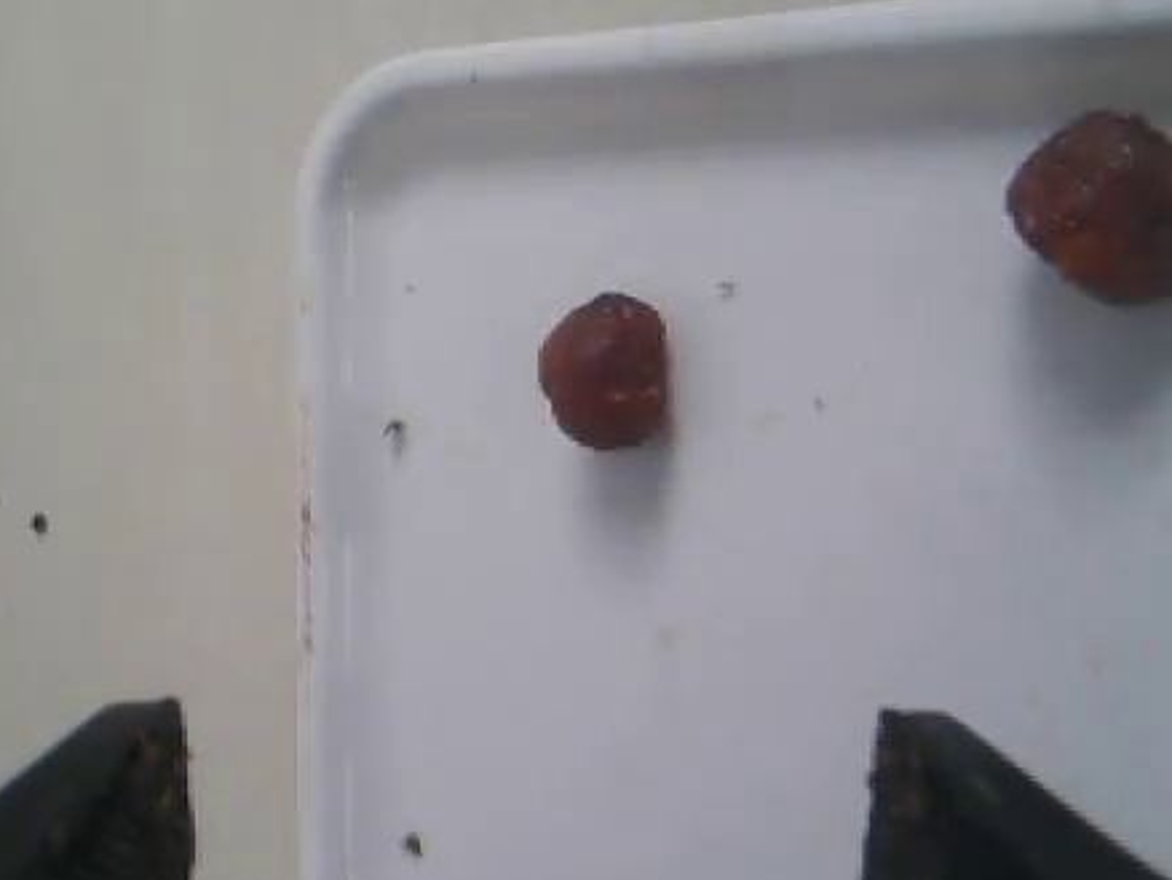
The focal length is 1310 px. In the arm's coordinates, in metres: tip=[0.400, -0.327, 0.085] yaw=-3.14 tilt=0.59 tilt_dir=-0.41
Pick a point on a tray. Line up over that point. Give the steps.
Tray: at (1026, 509)
Where the gripper would land: (881, 581)
Error right in the image ≈ 0.021 m
Error up in the image ≈ 0.013 m
Image right, in the arm's axes = (cos(yaw), sin(yaw)) = (cos(-3.14), sin(-3.14)) = (-1.000, -0.002)
Image up, in the arm's axes = (-sin(yaw), cos(yaw)) = (0.002, -1.000)
Move = error right * image right + error up * image up = 0.021 * (-1.000, -0.002) + 0.013 * (0.002, -1.000) = (-0.021, -0.013) m
Target = tip + move = (0.400, -0.327) + (-0.021, -0.013) = (0.379, -0.340) m
Length of the move = sqrt((-0.021)^2 + (-0.013)^2) = 0.025 m
Lined up before moving (within 0.02 m)? 0.025 >= 0.02, so no
